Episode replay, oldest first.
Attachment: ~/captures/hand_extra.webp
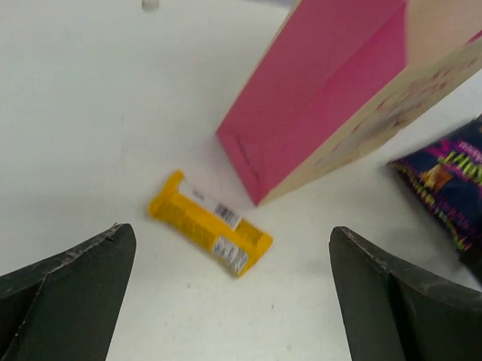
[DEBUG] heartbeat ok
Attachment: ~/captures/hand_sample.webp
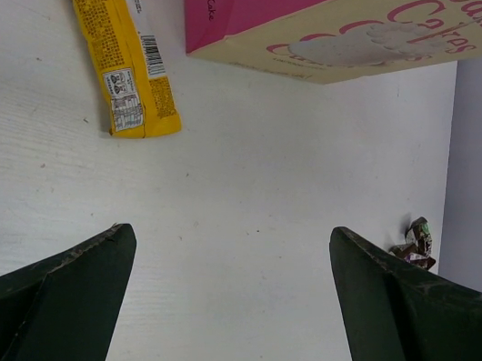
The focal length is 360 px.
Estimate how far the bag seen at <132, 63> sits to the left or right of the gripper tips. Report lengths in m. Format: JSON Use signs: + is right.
{"right_m": -0.075}
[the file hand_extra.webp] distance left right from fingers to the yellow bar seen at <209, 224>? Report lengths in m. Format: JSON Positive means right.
{"right_m": -0.032}
